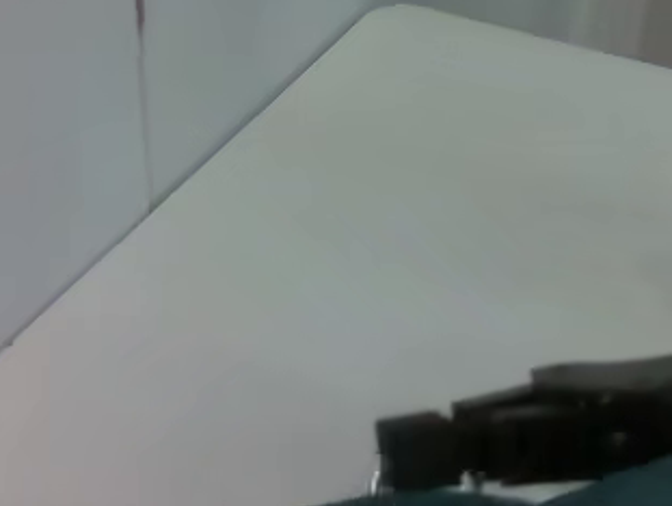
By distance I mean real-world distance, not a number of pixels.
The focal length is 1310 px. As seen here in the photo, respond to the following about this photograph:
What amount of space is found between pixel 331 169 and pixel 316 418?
17.4cm

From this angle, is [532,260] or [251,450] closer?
[251,450]

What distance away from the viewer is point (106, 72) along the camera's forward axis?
1.870ft

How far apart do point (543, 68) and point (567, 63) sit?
0.016 metres

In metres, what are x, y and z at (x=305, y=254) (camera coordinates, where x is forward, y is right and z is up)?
(0.631, -0.014, -0.001)

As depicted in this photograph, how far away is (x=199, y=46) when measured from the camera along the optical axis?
63.6 cm

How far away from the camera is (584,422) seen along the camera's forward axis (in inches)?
15.42

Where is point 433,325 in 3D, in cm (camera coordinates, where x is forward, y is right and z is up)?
(59.7, 4.4, -3.3)

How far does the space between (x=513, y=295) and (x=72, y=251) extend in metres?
0.202

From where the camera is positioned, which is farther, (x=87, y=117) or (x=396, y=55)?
(x=396, y=55)

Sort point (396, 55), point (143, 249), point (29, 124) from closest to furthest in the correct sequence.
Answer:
point (29, 124)
point (143, 249)
point (396, 55)

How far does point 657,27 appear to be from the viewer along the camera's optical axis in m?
1.559

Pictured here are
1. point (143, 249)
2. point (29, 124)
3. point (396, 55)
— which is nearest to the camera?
point (29, 124)

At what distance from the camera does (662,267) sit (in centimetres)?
63.8

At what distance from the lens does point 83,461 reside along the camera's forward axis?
526 millimetres

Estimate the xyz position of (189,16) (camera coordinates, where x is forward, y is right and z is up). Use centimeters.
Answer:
(61.7, -6.9, 11.2)

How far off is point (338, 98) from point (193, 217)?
13.4 centimetres

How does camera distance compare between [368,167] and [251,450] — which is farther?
[368,167]

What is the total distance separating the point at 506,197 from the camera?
67.6cm

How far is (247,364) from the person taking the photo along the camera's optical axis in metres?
0.573

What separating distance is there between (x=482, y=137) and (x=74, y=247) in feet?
0.786

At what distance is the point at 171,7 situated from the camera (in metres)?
0.601

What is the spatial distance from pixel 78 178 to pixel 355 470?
0.176 meters
